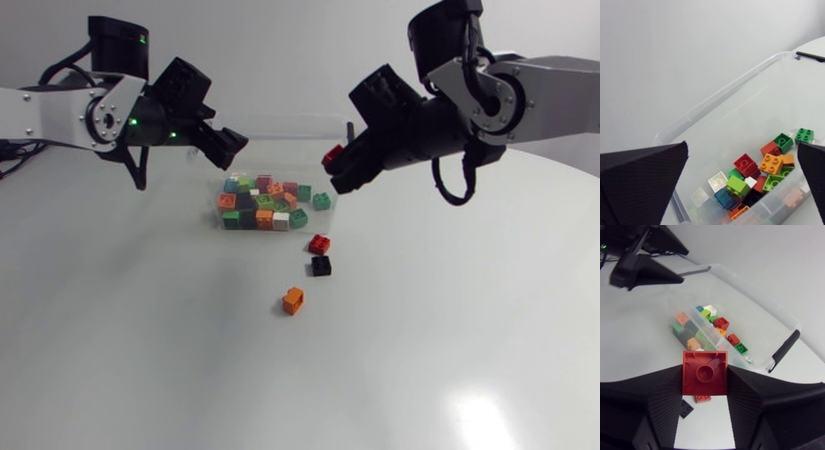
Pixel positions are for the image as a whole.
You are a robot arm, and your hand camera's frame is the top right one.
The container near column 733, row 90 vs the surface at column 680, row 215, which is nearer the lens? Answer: Pretty sure it's the surface at column 680, row 215.
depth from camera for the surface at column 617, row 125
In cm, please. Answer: Maybe 44.8 cm.
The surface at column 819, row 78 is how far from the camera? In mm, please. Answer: I'd estimate 247 mm.
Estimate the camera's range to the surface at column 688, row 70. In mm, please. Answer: Around 503 mm.
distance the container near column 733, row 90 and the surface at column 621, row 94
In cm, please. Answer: Around 31.2 cm.
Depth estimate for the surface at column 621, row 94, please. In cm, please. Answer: The camera is 42.9 cm from the surface at column 621, row 94.
